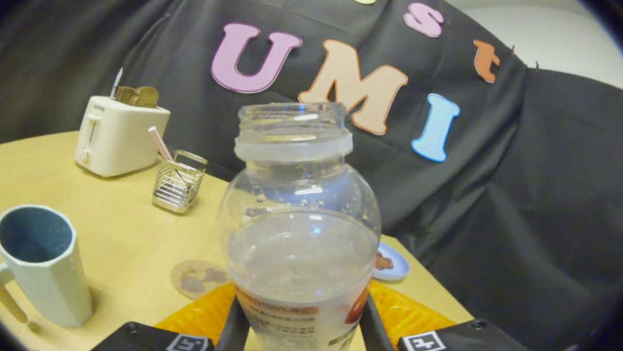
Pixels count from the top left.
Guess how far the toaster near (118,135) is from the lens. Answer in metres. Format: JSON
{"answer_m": 0.337}

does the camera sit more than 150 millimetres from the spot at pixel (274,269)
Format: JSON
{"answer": false}

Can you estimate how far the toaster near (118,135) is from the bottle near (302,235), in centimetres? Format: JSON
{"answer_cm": 45.0}

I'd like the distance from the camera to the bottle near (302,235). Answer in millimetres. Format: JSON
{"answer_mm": 77}

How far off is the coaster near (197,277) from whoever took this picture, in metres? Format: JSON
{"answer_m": 0.228}

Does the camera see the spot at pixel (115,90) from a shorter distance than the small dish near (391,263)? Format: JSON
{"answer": false}

